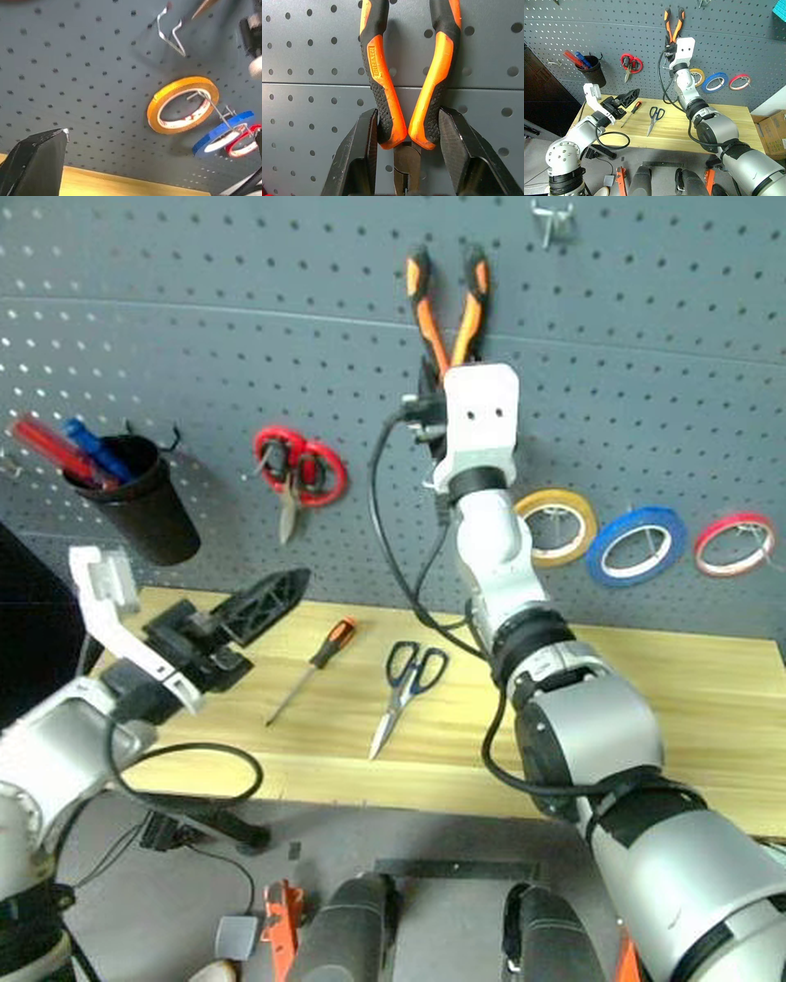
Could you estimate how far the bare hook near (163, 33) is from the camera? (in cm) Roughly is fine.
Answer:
30 cm
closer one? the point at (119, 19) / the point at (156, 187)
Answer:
The point at (119, 19)
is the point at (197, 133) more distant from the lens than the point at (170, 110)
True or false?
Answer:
True
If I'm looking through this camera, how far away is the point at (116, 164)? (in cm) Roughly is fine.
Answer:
46 cm
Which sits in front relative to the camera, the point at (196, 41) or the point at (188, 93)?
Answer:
The point at (196, 41)
